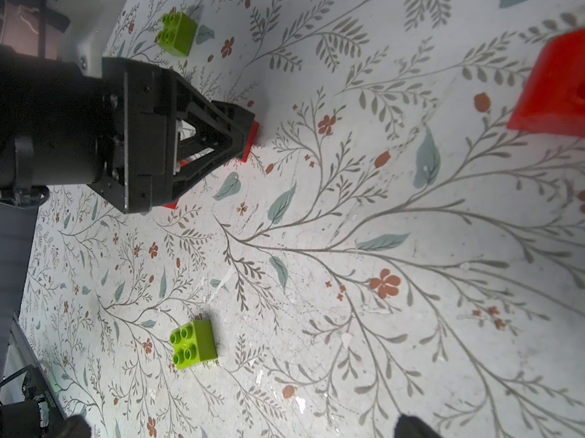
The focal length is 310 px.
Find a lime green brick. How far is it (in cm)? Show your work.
Position in the image: (192, 342)
Edges: (174, 347), (214, 339)
Apparent size = √((214 - 174)² + (347 - 339)²) = 41 px
True size ≈ 3.6 cm
Distance from the camera = focal length · true size / apparent size = 310 · 3.6 / 41 = 27.2 cm
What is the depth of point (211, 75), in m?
0.306
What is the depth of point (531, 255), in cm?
13.9
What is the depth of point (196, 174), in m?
0.211
